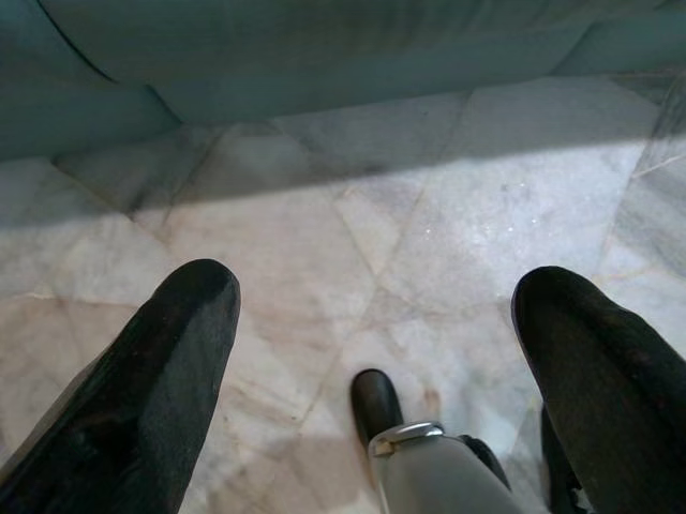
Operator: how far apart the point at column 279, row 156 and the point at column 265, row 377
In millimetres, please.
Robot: 345
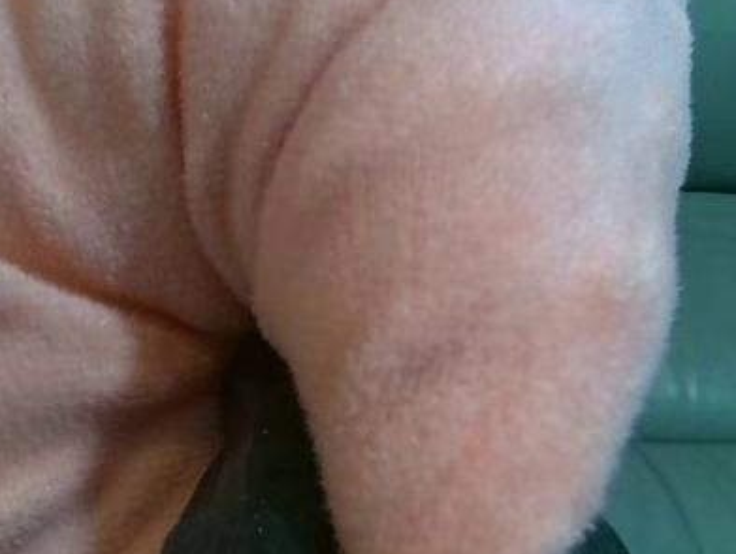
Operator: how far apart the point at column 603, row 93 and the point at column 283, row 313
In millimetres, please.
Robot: 32
